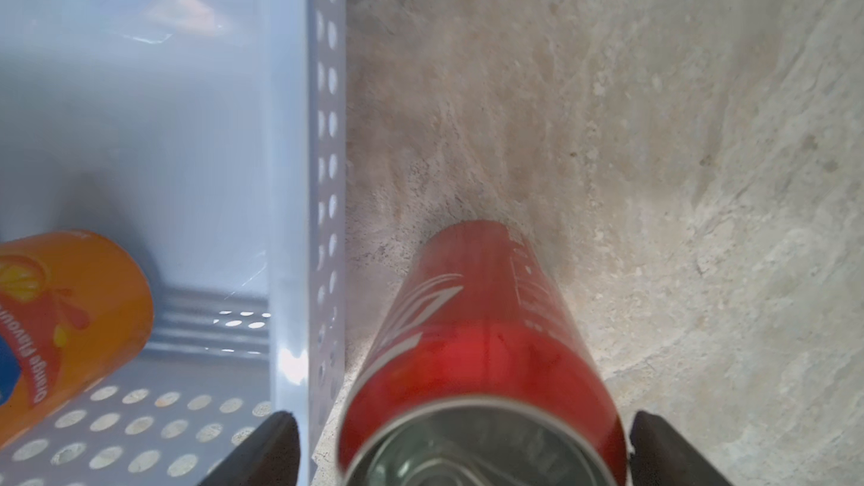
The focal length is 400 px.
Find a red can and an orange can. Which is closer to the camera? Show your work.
Red can: pixel (482, 403), depth: about 7.2 cm
Orange can: pixel (30, 313), depth: about 13.8 cm
Comparison: 7.2 < 13.8
Closer to the camera: red can
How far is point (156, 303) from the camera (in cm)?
19.4
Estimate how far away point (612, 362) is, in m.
0.19
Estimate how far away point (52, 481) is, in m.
0.14
